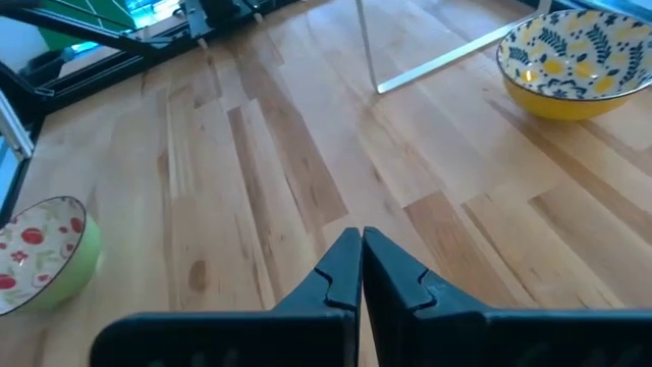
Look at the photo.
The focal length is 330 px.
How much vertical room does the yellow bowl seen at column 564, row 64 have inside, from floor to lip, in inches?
2

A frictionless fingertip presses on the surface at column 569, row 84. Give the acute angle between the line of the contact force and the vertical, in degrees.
12

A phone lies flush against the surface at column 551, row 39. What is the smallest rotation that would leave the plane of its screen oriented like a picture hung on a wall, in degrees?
26

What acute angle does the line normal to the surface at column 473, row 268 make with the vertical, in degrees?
0

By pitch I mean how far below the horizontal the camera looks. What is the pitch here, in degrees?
51

